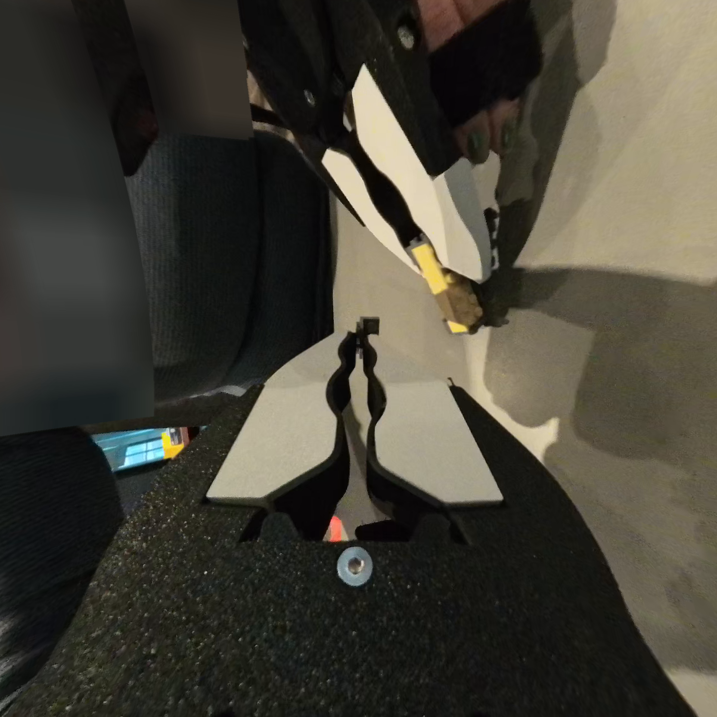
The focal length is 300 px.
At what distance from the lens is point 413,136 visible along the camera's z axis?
0.10 meters

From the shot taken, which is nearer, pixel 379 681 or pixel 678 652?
pixel 379 681

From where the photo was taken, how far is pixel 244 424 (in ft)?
0.27

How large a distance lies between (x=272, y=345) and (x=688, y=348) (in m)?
0.29

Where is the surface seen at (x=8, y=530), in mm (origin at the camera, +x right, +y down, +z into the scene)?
(-228, 112, 196)

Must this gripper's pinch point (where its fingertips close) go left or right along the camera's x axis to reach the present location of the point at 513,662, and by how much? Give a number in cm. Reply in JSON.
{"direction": "right", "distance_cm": 2.0}

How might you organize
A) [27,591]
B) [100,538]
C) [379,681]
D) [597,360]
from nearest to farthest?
[379,681] → [597,360] → [27,591] → [100,538]

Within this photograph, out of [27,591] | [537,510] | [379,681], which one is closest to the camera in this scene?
[379,681]

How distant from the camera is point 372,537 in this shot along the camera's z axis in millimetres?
268

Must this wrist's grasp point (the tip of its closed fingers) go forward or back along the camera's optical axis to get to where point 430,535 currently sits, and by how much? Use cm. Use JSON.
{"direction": "back", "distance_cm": 8.7}

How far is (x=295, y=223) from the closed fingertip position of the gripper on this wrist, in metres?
0.20

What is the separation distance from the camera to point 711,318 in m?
0.10

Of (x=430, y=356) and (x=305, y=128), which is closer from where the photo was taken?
(x=305, y=128)

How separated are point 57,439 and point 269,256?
0.23 m

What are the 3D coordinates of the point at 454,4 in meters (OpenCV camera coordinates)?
(0.031, -0.116, 0.099)

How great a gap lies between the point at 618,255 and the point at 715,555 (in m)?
0.11

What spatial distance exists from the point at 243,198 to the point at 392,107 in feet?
0.67

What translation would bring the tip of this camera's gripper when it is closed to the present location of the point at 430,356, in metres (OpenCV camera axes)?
(0.046, 0.008, 0.052)

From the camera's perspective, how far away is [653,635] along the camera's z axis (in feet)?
0.38

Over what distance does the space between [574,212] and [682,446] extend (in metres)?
0.09

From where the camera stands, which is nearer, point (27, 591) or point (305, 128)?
point (305, 128)

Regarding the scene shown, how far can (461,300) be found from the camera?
0.15 meters

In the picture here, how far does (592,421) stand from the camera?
0.12 metres

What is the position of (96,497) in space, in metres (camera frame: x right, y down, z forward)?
(-0.207, 0.110, 0.237)

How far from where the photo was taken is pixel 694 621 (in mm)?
106

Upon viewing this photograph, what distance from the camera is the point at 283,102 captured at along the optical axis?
0.449 feet

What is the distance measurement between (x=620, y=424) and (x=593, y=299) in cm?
5.0
